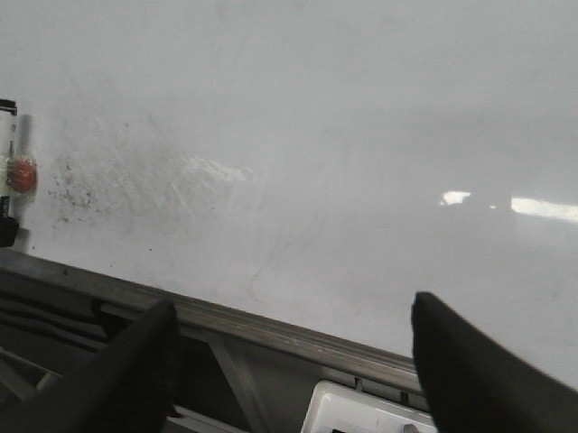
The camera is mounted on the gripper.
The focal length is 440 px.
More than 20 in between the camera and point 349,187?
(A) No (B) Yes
(A)
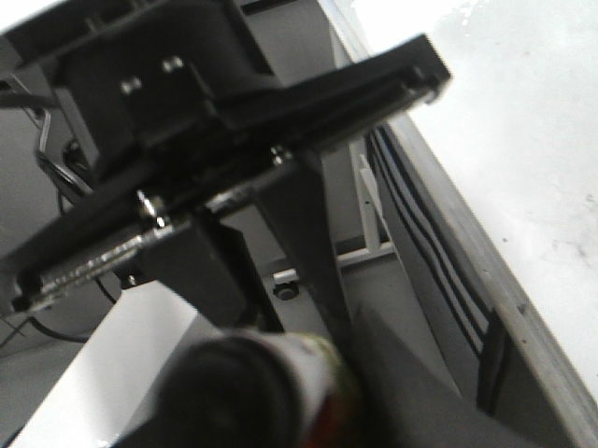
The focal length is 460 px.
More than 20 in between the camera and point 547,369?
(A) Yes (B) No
(B)
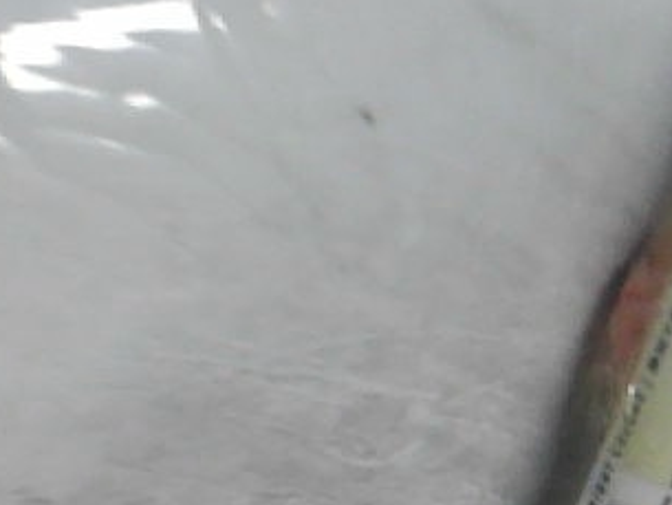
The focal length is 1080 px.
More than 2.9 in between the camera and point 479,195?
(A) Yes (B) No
(A)
